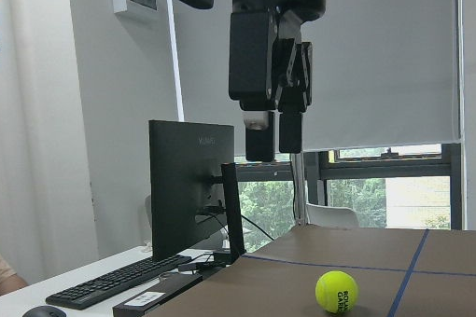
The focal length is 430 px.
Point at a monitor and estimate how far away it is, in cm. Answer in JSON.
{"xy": [191, 187], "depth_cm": 111.0}
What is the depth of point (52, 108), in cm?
219.8
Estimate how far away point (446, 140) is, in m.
2.360
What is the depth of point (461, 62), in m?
2.255
